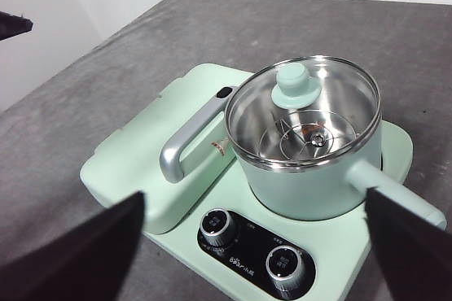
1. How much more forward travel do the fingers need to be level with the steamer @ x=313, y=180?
Around 176 millimetres forward.
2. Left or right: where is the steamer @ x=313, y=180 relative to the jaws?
Looks like right.
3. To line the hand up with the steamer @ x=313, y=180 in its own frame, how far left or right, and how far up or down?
Move 51 millimetres right and 100 millimetres down.
